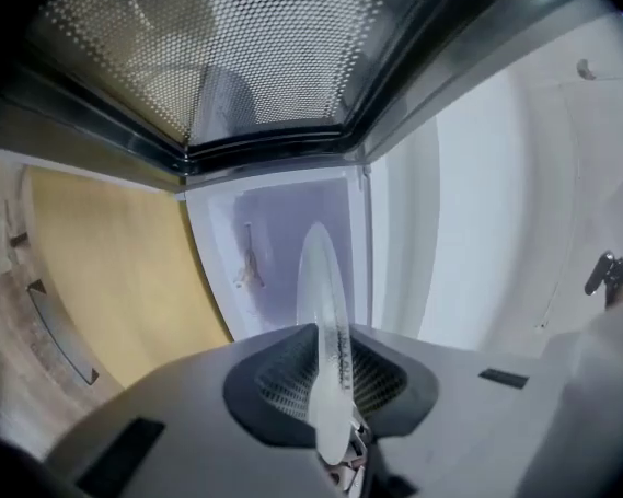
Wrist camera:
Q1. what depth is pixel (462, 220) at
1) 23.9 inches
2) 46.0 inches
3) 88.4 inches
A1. 1)

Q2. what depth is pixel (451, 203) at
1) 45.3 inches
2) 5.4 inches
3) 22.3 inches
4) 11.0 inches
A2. 3)

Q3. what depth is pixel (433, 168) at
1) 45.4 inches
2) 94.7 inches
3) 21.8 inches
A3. 3)

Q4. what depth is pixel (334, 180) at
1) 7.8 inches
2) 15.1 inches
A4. 1)

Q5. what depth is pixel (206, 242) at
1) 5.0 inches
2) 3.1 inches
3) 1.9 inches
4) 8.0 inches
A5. 4)

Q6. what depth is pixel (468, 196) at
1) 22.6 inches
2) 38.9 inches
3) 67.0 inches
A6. 1)

